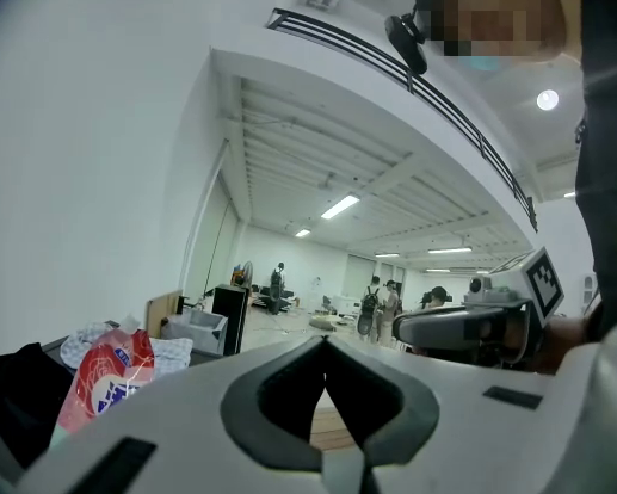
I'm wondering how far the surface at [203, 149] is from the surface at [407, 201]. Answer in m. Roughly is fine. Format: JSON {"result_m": 2.9}
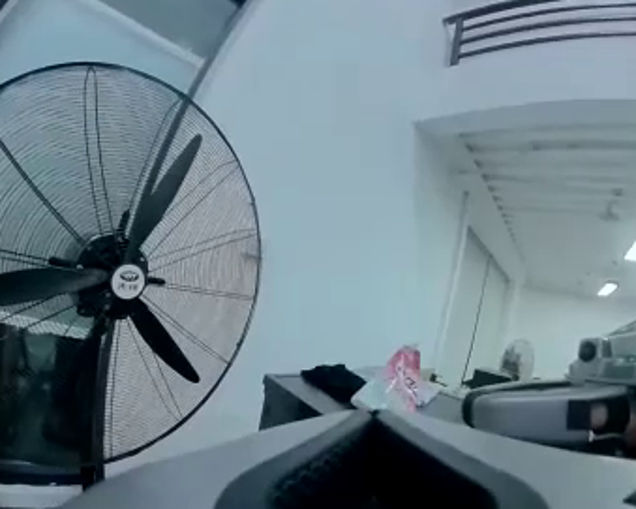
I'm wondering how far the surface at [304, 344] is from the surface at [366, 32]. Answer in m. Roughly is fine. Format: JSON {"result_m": 1.7}
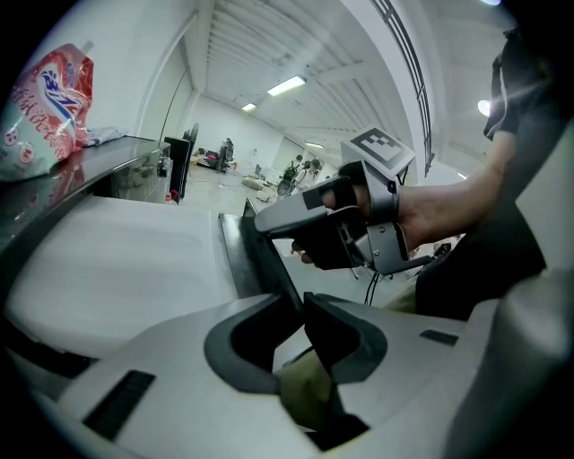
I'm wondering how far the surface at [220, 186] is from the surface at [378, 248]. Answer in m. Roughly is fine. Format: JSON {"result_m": 4.2}
